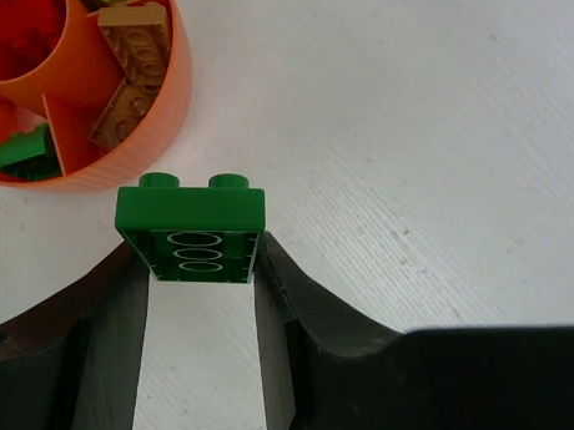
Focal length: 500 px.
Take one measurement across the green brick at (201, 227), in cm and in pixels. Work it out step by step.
Real span ≈ 3.2 cm
Opposite edges: (116, 226), (263, 229)
Span in pixels = sqrt((263 - 116)^2 + (229 - 226)^2) = 147 px
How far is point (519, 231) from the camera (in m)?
0.303
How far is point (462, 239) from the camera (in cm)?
30.5
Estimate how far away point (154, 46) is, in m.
0.250
